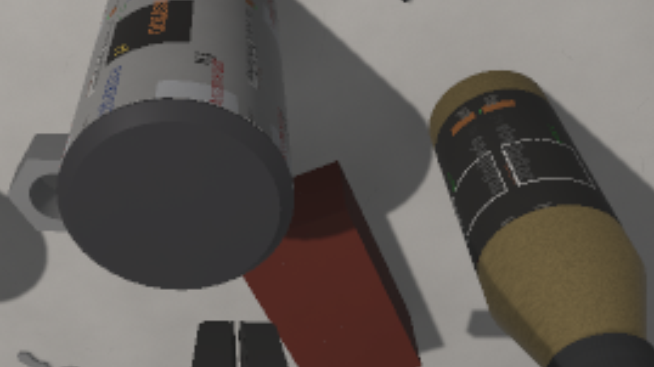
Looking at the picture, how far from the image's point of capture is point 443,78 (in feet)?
1.136

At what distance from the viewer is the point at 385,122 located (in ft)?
1.167

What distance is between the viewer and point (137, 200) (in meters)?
0.217

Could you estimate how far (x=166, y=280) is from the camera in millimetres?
235

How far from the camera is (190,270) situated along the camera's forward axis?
0.234m

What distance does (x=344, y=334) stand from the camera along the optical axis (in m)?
0.378

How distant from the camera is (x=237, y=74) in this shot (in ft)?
0.745

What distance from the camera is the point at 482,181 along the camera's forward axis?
0.300 m
